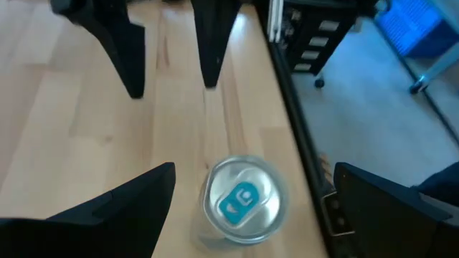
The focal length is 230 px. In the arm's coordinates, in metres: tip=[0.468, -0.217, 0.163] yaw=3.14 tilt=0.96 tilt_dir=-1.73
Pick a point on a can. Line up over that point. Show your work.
Can: at (242, 203)
Spot straight below the gripper: (239, 191)
Error right in the picture ≈ 0.002 m
Error up in the picture ≈ -0.006 m
Picture right, in the arm's axes = (cos(yaw), sin(yaw)) = (cos(3.14), sin(3.14)) = (-1.000, 0.002)
Picture up, in the arm's axes = (-sin(yaw), cos(yaw)) = (-0.002, -1.000)
Move = error right × picture right + error up × picture up = 0.002 × (-1.000, 0.002) + (-0.006) × (-0.002, -1.000) = (-0.002, 0.006) m
New position = tip + move = (0.468, -0.217) + (-0.002, 0.006) = (0.466, -0.211) m
Distance to move = √((-0.002)² + 0.006²) = 0.006 m
Lined up already (within 0.02 m)? 0.006 < 0.02, so yes
